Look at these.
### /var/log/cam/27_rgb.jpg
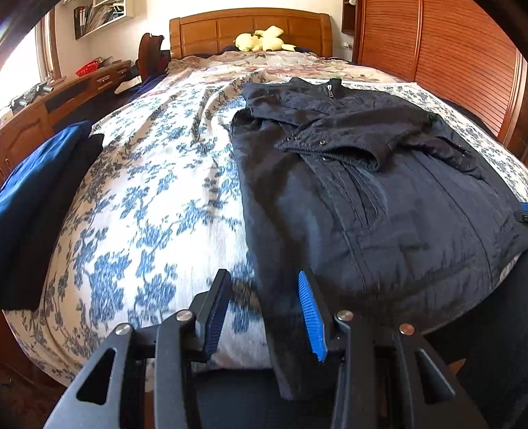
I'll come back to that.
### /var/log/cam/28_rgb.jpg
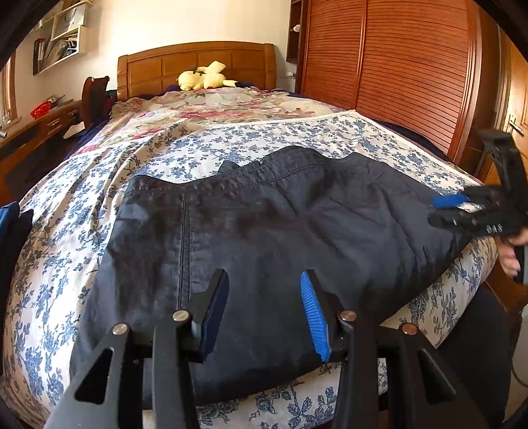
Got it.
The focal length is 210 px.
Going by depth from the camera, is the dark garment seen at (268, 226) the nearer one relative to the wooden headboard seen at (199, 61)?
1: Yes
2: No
1

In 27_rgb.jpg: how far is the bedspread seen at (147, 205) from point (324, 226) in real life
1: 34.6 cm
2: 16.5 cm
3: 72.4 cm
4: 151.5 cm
2

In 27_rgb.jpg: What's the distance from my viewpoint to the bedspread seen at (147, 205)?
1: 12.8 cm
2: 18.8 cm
2

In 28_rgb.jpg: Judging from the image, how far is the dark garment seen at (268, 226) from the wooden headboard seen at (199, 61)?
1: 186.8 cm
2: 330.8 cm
1

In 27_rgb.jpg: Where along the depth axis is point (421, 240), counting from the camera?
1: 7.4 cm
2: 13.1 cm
2

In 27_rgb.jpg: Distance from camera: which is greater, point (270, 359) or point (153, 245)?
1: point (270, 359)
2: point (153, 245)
2

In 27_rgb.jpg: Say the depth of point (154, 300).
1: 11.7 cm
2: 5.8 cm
1

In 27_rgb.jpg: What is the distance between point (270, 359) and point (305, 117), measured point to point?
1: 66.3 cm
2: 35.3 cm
2

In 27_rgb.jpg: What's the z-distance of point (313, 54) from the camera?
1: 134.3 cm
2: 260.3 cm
1

